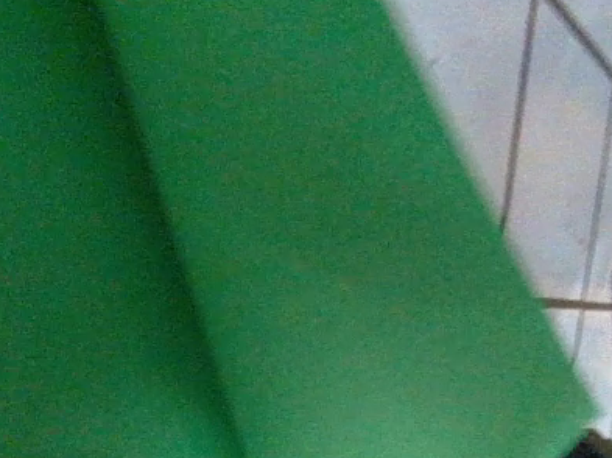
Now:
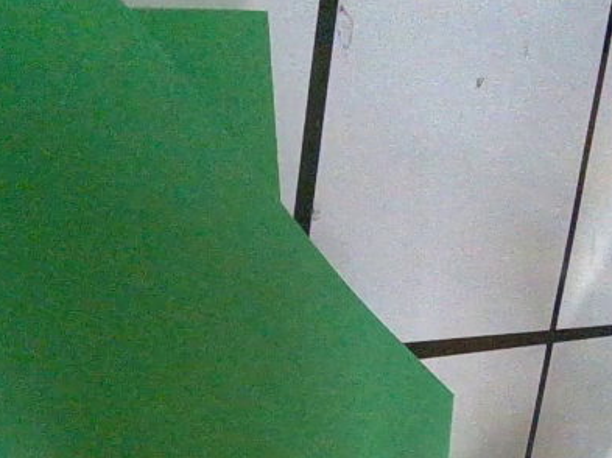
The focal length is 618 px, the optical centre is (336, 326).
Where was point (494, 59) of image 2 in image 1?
[444, 45]
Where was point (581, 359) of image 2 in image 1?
hidden
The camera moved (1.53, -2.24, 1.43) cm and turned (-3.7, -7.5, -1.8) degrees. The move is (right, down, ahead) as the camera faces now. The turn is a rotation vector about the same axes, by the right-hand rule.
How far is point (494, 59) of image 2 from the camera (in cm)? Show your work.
In image 1: (444, 45)
Lens distortion: small
With the camera's turn undone = (444, 45) rotated by (3.7, 7.5, 1.8) degrees = (545, -10)
Disparity in y = -10 - 59 = -69 px
Pixels from centre = -10 - 326 = -336 px
Depth = (focal length * move down - pixels from centre * move ahead) / disparity = (618 * (-2.24) - (-336) * 1.43) / (-69) = (-1384.32 - (-480.48)) / (-69) = -903.84 / (-69) = 13.1 cm
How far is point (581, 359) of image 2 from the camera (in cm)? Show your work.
In image 1: hidden, so can't triangulate
Depth by eye: about 19.5 cm
